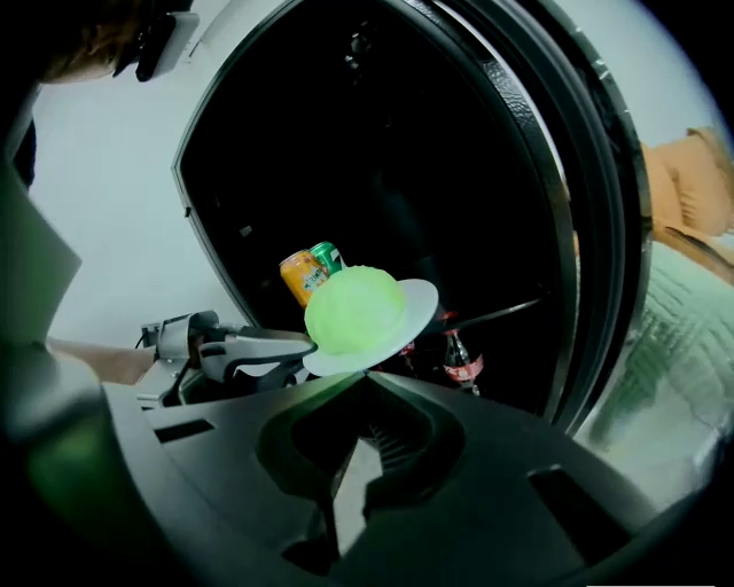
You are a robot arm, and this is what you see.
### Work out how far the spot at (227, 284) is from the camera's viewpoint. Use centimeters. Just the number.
21.8

